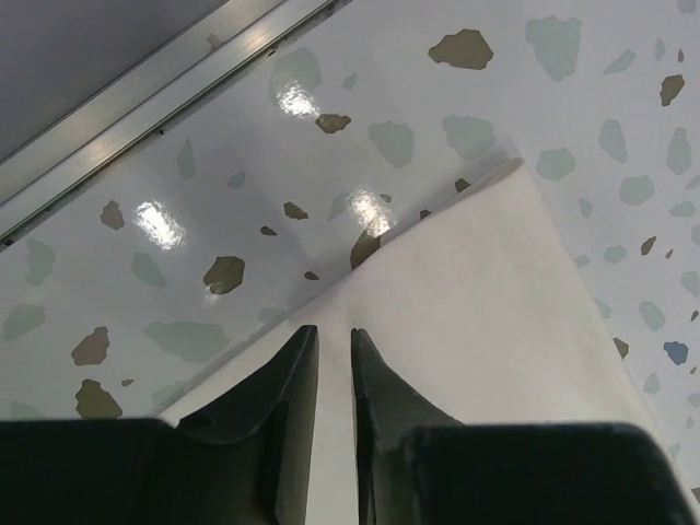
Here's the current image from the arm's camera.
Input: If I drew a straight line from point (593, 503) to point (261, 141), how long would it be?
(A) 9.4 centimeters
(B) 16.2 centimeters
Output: (B)
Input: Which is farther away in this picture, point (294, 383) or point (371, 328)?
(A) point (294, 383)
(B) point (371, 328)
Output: (B)
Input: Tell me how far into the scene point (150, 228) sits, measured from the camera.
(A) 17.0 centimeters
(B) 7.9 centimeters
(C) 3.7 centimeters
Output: (A)
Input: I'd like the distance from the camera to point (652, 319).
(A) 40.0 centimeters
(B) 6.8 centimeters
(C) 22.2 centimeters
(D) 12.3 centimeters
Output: (C)
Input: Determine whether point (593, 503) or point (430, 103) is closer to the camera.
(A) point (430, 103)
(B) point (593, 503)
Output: (B)
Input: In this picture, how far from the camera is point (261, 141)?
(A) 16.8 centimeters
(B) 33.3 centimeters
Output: (A)
